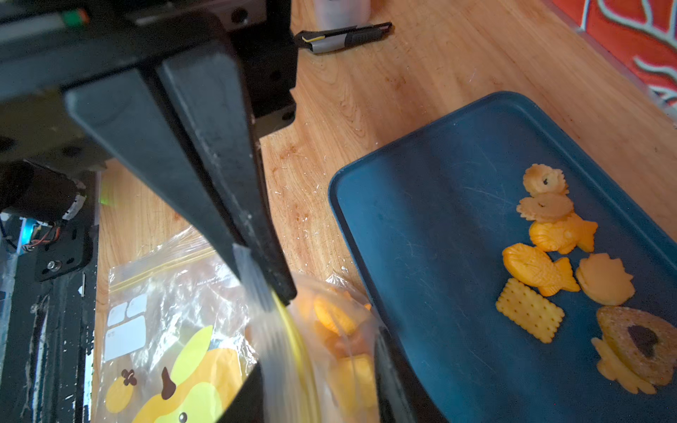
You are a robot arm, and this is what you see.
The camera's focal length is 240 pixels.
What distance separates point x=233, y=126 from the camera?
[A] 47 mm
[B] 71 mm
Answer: B
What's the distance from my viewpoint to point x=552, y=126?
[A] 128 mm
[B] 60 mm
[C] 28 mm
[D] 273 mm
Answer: D
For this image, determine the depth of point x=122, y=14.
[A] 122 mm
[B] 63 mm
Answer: B
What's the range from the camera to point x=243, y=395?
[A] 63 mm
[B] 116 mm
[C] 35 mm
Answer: A
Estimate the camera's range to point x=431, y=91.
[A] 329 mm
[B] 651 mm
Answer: A
